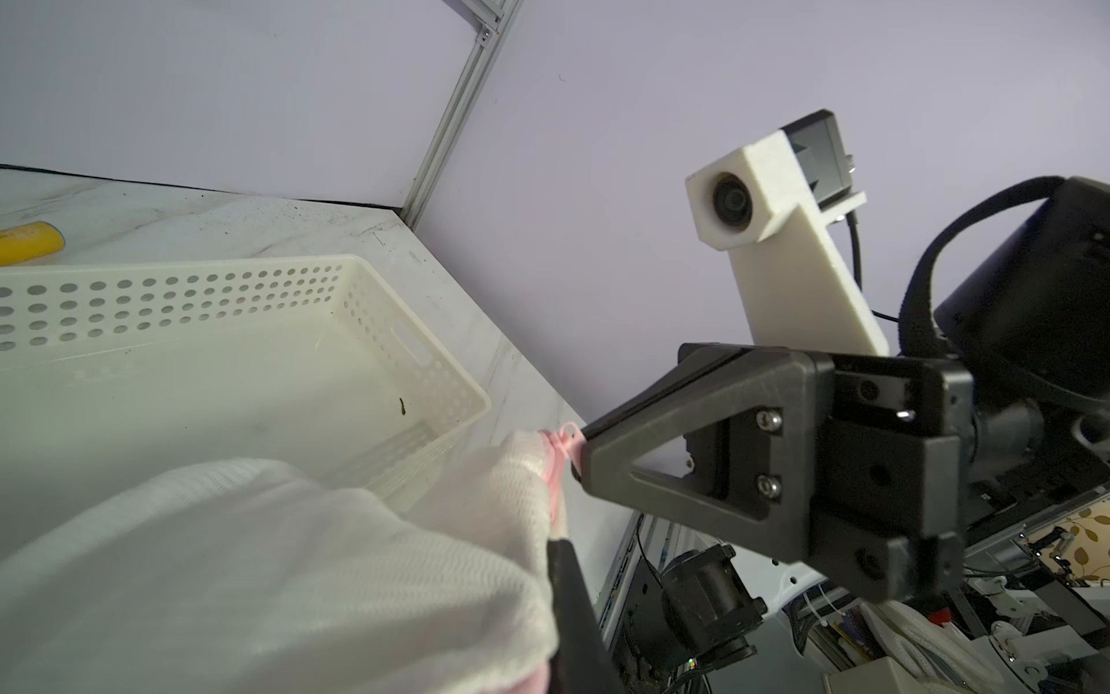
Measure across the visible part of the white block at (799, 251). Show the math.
Actual size: about 7.9 cm
Edges: (744, 147), (853, 352)
Size in the image = sqrt((853 - 744)^2 + (352 - 147)^2) = 232 px
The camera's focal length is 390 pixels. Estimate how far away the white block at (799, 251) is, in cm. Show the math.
Depth = focal length * actual size / size in the image = 390 * 7.9 / 232 = 13.3 cm
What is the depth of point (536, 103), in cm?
69.3
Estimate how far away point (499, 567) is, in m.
0.079
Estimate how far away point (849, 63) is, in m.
0.495
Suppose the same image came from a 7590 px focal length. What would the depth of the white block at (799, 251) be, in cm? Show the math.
Depth = focal length * actual size / size in the image = 7590 * 7.9 / 232 = 258.5 cm
